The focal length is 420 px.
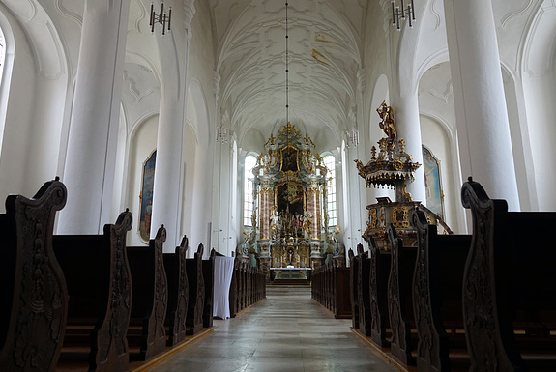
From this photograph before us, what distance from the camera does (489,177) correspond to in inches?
209

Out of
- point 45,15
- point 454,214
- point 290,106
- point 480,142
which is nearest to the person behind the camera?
point 480,142

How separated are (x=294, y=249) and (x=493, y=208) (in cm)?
1881

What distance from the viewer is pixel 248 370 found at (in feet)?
9.06

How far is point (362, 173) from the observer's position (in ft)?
30.2

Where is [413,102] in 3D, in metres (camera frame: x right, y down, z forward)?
(2.98, -1.84, 9.40)

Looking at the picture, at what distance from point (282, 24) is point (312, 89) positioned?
4752mm

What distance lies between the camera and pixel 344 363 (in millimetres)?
3073

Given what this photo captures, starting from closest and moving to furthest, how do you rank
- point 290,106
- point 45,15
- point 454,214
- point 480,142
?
point 480,142 < point 45,15 < point 454,214 < point 290,106

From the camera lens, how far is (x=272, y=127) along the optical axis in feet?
73.7

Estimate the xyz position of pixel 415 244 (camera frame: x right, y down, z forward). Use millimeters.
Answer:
(2542, 1091, 7931)

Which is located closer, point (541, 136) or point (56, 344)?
point (56, 344)

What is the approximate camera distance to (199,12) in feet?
38.1

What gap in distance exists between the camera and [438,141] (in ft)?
50.2

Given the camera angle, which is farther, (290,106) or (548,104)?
(290,106)

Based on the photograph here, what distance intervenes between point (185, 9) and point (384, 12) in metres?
4.69

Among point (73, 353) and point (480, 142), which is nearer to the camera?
point (73, 353)

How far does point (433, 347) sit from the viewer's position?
2446 millimetres

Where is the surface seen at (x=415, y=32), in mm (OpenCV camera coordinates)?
(2877, -3224, 8915)

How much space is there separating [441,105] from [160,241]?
13.3 meters

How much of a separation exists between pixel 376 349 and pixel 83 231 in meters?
3.62

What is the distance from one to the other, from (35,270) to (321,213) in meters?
19.9

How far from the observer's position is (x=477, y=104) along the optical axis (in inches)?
219
